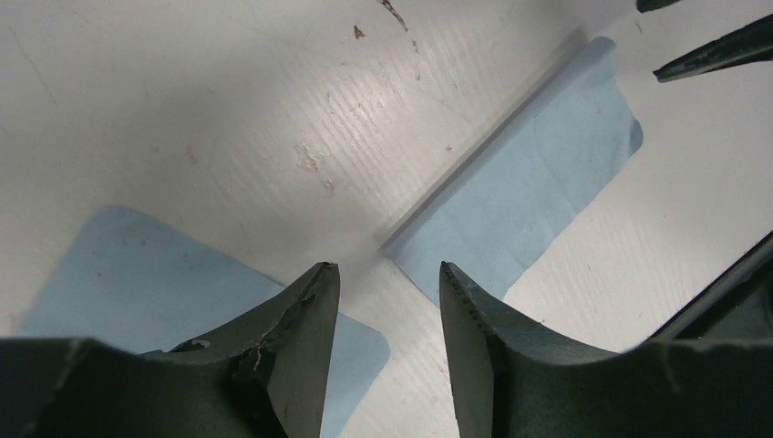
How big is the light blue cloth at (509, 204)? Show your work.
True span: about 14.0 cm
Edge pixels: (423, 292), (620, 93)
Span in the image = sqrt((620 - 423)^2 + (292 - 93)^2) = 280 px
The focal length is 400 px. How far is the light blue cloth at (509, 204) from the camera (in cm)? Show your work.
Distance from the camera = focal length * true span / span in the image = 400 * 14.0 / 280 = 20.0 cm
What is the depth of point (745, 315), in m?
0.272
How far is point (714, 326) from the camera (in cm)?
26.6
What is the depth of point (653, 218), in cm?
22.2
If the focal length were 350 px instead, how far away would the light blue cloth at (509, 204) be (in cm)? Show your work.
Distance from the camera = focal length * true span / span in the image = 350 * 14.0 / 280 = 17.5 cm
